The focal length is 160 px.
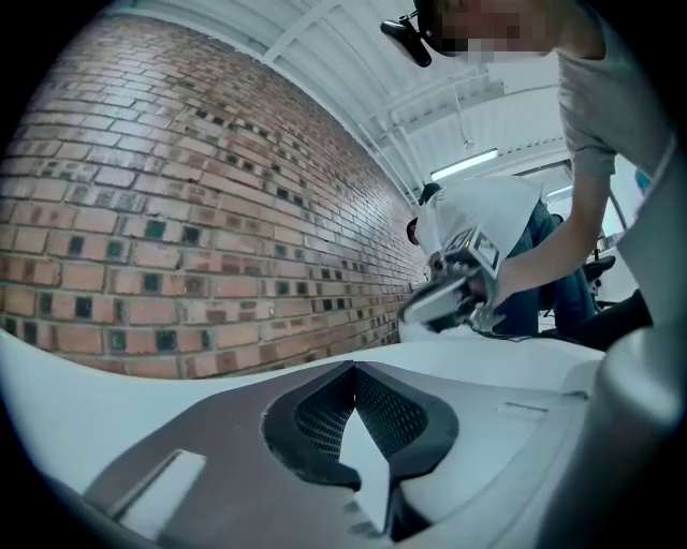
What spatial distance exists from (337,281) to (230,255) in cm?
43.3

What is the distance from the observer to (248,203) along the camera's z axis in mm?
448

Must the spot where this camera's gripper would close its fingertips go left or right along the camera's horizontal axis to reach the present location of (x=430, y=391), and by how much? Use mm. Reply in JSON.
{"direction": "right", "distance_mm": 30}

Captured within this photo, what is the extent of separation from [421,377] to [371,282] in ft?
2.893

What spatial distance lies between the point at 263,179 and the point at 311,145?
545 mm

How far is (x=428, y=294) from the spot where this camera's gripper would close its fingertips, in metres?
0.140

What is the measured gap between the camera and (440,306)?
18.7cm

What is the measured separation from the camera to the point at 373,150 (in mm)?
1870

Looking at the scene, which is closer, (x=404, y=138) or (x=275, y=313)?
(x=275, y=313)

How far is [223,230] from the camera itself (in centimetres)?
37.7

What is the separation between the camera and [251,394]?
5.9 centimetres

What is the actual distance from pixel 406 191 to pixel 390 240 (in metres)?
1.938

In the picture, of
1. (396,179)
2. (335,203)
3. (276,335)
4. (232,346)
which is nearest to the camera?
(232,346)

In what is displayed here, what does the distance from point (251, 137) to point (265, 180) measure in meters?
0.234

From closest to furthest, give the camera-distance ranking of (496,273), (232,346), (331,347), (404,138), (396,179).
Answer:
(496,273), (232,346), (331,347), (404,138), (396,179)

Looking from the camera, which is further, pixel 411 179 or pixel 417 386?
pixel 411 179

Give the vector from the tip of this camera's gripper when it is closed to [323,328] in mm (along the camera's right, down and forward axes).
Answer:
(-91, 145, 464)

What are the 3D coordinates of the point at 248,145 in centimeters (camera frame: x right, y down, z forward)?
(-38.1, -50.7, 47.3)

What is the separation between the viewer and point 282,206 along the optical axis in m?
0.556

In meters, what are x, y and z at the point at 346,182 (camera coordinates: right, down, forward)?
(-0.001, -0.637, 1.030)

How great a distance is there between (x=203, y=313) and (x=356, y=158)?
1708mm

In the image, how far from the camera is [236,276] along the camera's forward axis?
1.255 ft

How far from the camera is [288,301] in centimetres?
48.8

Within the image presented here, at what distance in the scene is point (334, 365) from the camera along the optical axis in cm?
9.7

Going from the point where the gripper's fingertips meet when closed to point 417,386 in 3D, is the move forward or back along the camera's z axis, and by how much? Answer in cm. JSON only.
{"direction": "back", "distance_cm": 4.4}

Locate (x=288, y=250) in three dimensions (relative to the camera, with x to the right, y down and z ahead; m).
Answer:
(-0.200, -0.084, 0.536)

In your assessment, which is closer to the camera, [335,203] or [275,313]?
[275,313]
